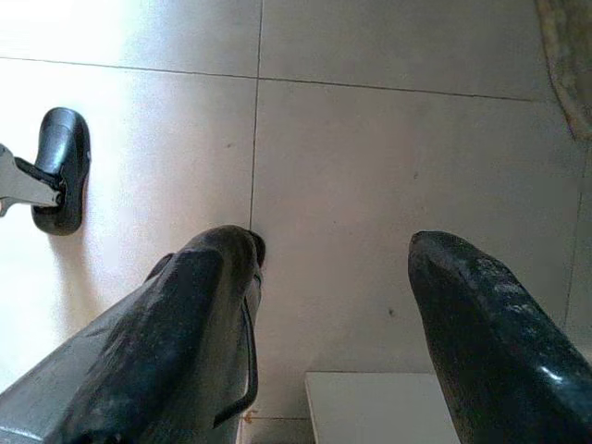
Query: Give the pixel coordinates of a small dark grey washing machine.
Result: Not in frame
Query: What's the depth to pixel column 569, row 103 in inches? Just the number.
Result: 25.7
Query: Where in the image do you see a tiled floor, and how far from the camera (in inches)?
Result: column 370, row 166, 24.3 inches
